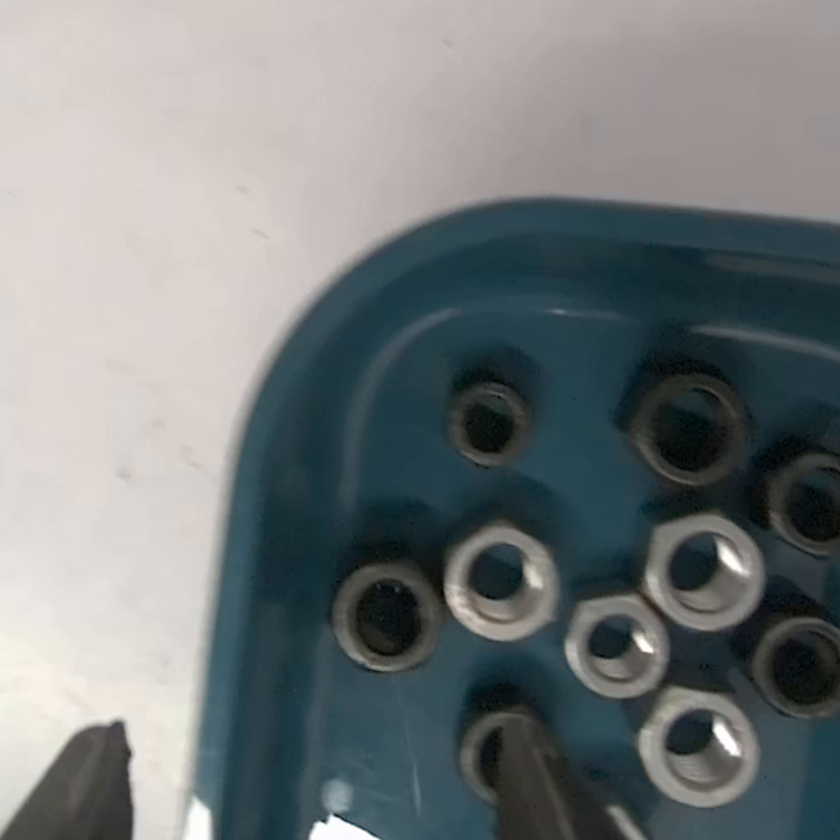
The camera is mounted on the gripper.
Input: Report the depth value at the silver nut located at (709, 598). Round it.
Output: 18 cm
